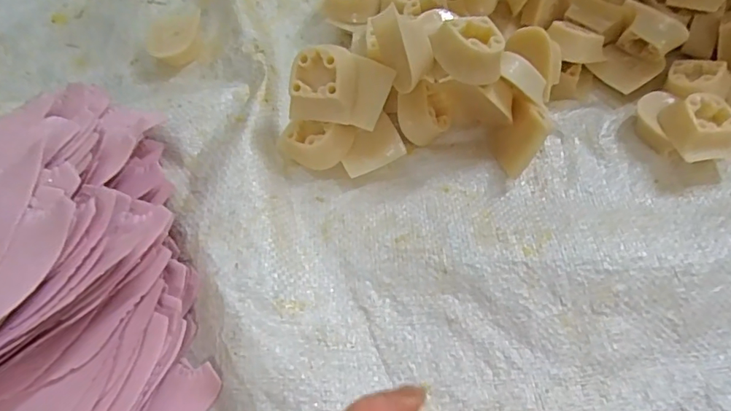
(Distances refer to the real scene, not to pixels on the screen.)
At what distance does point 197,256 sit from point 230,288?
0.03 meters

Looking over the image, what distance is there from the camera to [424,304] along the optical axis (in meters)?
0.27

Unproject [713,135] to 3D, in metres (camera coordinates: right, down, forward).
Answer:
(0.203, -0.041, 0.287)

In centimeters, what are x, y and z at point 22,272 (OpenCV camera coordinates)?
(-14.4, 2.8, 20.7)

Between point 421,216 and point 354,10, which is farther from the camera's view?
point 354,10

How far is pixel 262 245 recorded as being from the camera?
26.9 cm

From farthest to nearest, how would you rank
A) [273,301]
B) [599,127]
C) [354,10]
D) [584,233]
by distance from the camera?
1. [354,10]
2. [599,127]
3. [584,233]
4. [273,301]

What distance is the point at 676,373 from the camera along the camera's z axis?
9.74 inches

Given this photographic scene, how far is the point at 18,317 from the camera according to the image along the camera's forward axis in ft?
0.66

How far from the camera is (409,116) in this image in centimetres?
30.1

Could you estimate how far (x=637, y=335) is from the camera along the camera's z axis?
10.10 inches

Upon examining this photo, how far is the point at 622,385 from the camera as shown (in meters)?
0.24

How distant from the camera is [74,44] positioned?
0.38 metres

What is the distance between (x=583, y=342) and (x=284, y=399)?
15.6 cm

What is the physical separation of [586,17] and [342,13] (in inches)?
6.72

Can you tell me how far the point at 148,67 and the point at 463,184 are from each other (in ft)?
0.81

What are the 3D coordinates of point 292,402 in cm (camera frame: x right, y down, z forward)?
(-3.4, 9.3, 23.1)

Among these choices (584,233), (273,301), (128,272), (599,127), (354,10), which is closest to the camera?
(128,272)

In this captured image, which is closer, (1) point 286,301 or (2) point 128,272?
(2) point 128,272

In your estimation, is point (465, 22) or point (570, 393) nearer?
point (570, 393)

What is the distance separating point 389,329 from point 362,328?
1.4 cm

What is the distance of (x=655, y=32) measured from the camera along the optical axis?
31.5cm

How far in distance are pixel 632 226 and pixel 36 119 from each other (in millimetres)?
335
